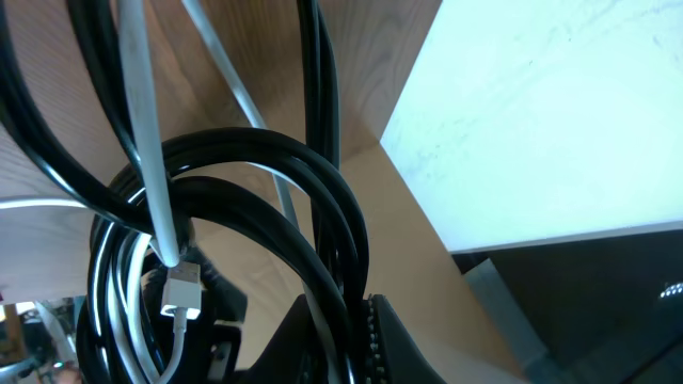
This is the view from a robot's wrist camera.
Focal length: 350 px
point x=597, y=64 depth: 32 centimeters.
measured distance point x=68, y=65 to point x=407, y=324: 85 centimeters.
point x=512, y=254 depth (from camera): 78 centimeters.
point x=68, y=65 depth from viewpoint: 25 centimeters.
depth to point x=217, y=89: 37 centimeters.
